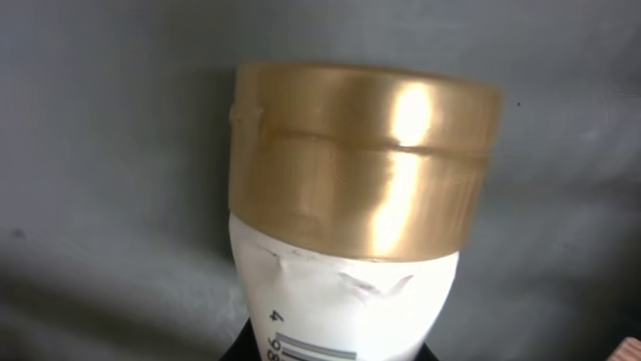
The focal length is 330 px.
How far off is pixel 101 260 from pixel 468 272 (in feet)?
0.38

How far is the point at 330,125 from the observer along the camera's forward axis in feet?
0.20

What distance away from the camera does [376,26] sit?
87 millimetres

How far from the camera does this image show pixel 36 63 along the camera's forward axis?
8.5 centimetres

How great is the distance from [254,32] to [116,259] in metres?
0.08

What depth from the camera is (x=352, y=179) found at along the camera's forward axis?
6.3cm

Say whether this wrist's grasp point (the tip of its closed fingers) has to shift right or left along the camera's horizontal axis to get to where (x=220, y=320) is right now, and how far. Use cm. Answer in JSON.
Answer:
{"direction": "left", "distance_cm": 3.2}

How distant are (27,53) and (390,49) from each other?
0.315 ft

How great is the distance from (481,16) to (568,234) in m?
0.07

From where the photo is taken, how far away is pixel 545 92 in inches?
3.64

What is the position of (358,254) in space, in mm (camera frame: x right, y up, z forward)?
(7, -14, 62)

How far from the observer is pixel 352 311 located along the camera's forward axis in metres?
0.06

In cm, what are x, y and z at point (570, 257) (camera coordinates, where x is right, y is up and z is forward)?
(8.0, -2.4, 10.4)

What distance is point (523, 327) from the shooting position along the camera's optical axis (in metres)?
0.11

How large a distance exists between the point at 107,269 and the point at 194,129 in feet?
0.17

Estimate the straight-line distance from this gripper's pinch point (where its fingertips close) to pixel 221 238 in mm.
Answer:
35

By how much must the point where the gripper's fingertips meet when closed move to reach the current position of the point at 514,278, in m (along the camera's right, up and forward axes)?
(0.064, 0.002, 0.010)

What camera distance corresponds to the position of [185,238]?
9.9 cm

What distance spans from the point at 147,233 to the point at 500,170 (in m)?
0.11

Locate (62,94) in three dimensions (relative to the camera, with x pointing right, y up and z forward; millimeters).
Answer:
(-71, 24, 88)

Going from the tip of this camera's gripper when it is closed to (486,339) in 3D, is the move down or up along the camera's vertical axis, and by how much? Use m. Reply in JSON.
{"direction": "down", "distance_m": 0.020}

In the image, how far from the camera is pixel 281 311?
0.06 meters
